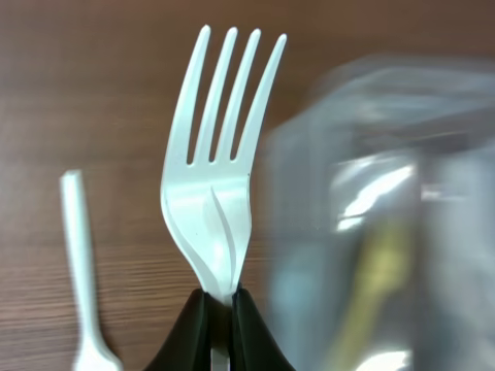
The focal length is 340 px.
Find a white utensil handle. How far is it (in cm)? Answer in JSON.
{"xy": [74, 207], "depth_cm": 21.2}
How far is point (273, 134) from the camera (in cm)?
24.1
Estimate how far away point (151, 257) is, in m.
0.22
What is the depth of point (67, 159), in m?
0.21
